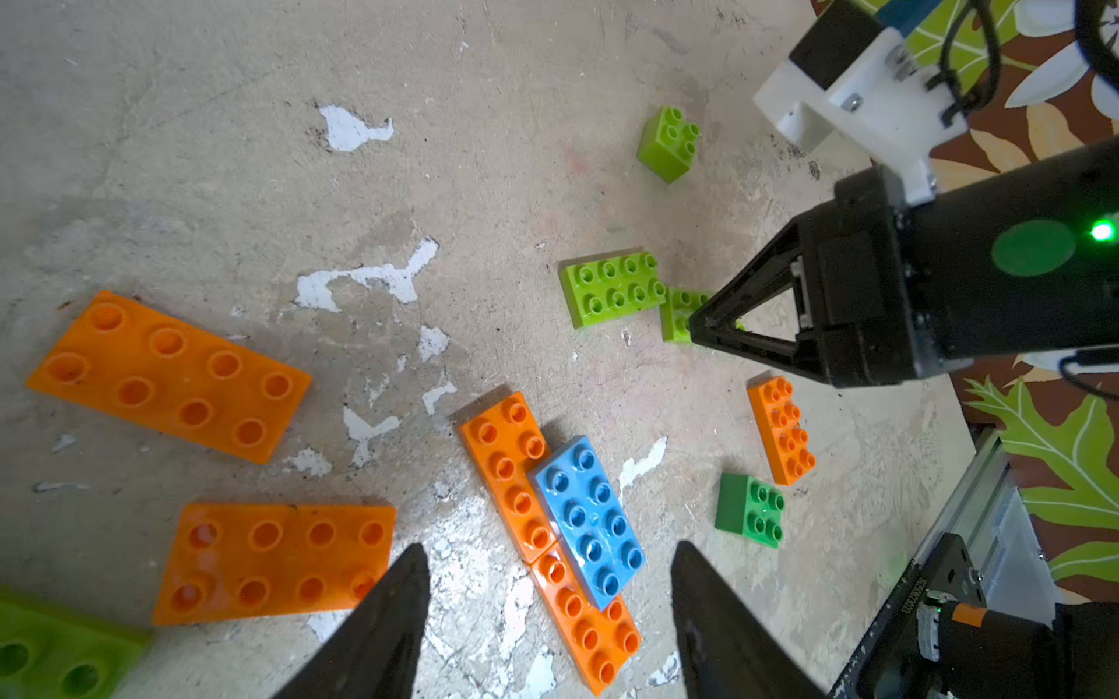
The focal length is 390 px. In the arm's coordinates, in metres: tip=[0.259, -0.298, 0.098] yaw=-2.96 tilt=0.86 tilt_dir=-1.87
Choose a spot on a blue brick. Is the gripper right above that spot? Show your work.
Blue brick: pixel (592, 528)
Where the gripper would land: (459, 519)
Offset right in the image ~ 0.056 m
Offset up in the image ~ -0.005 m
Image right, in the arm's axes = (cos(yaw), sin(yaw)) = (cos(-2.96), sin(-2.96)) = (-0.984, -0.181)
Image up, in the arm's axes = (-sin(yaw), cos(yaw)) = (0.181, -0.984)
Move = offset right * image right + offset up * image up = 0.056 * (-0.984, -0.181) + (-0.005) * (0.181, -0.984) = (-0.056, -0.005) m
Target = tip + move = (0.259, -0.298) + (-0.056, -0.005) = (0.203, -0.303) m
Distance to move = sqrt((-0.056)**2 + (-0.005)**2) = 0.056 m
Lined up (within 0.02 m)? 0.056 >= 0.02, so no
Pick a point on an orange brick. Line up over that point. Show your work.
Orange brick: pixel (134, 365)
Where the gripper would land: (459, 519)
Offset right in the image ~ -0.110 m
Offset up in the image ~ 0.051 m
Image right, in the arm's axes = (cos(yaw), sin(yaw)) = (cos(-2.96), sin(-2.96)) = (-0.984, -0.181)
Image up, in the arm's axes = (-sin(yaw), cos(yaw)) = (0.181, -0.984)
Move = offset right * image right + offset up * image up = -0.110 * (-0.984, -0.181) + 0.051 * (0.181, -0.984) = (0.117, -0.030) m
Target = tip + move = (0.259, -0.298) + (0.117, -0.030) = (0.376, -0.328) m
Distance to move = sqrt(0.117**2 + (-0.030)**2) = 0.121 m
Lined up before moving (within 0.02 m)? 0.121 >= 0.02, so no
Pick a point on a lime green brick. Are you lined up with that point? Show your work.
Lime green brick: pixel (666, 151)
Where the gripper would land: (459, 519)
Offset right in the image ~ 0.115 m
Offset up in the image ~ 0.202 m
Image right, in the arm's axes = (cos(yaw), sin(yaw)) = (cos(-2.96), sin(-2.96)) = (-0.984, -0.181)
Image up, in the arm's axes = (-sin(yaw), cos(yaw)) = (0.181, -0.984)
Move = offset right * image right + offset up * image up = 0.115 * (-0.984, -0.181) + 0.202 * (0.181, -0.984) = (-0.077, -0.220) m
Target = tip + move = (0.259, -0.298) + (-0.077, -0.220) = (0.182, -0.518) m
Distance to move = sqrt((-0.077)**2 + (-0.220)**2) = 0.233 m
Lined up (within 0.02 m)? 0.233 >= 0.02, so no
